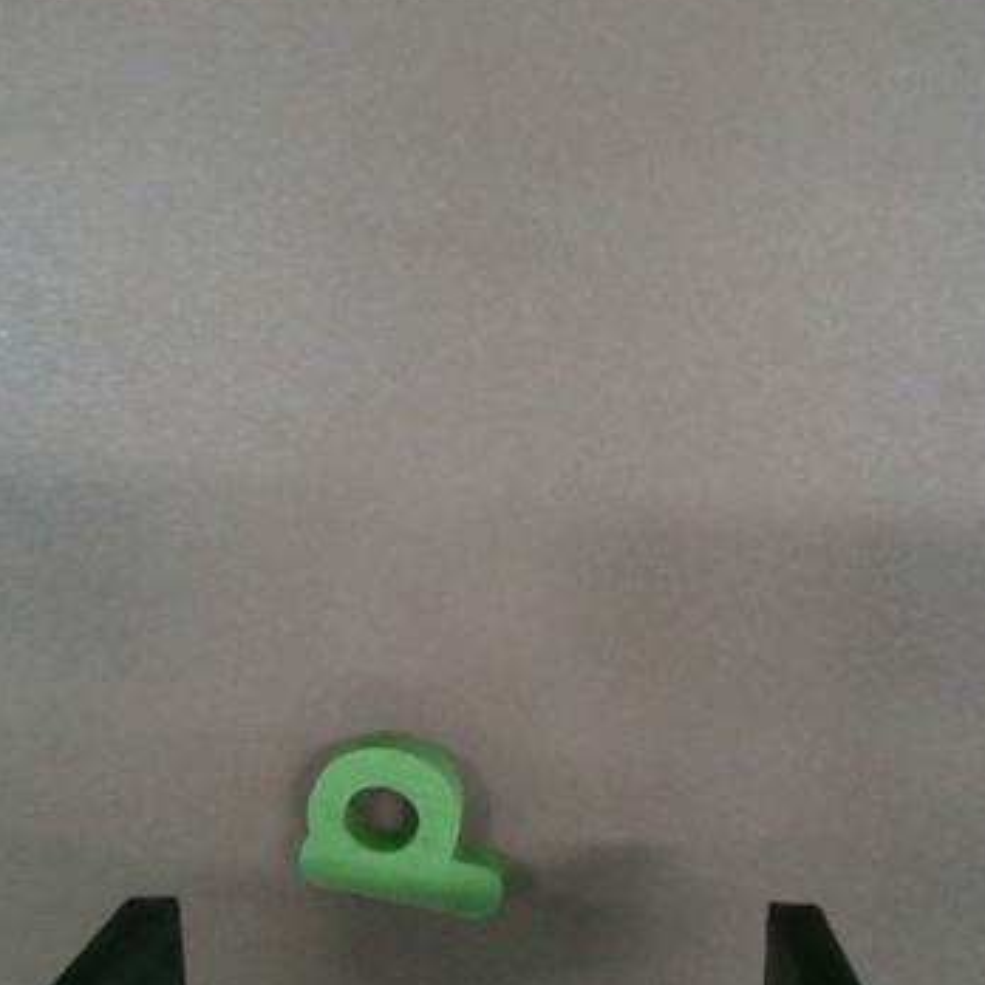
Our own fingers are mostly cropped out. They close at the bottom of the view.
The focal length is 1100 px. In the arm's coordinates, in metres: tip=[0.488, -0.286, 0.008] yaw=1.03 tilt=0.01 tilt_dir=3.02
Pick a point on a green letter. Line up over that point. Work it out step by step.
Green letter: pixel (394, 827)
Going straight down, the gripper lands at: (479, 927)
Gap right in the image ≈ -0.013 m
Gap up in the image ≈ 0.018 m
Image right, in the arm's axes = (cos(yaw), sin(yaw)) = (cos(1.03), sin(1.03)) = (0.515, 0.857)
Image up, in the arm's axes = (-sin(yaw), cos(yaw)) = (-0.857, 0.515)
Move = gap right × image right + gap up × image up = -0.013 × (0.515, 0.857) + 0.018 × (-0.857, 0.515) = (-0.022, -0.002) m
New position = tip + move = (0.488, -0.286) + (-0.022, -0.002) = (0.466, -0.288) m
Distance to move = √((-0.022)² + (-0.002)²) = 0.022 m
Already lined up (within 0.02 m)? 0.022 ≥ 0.02, so no
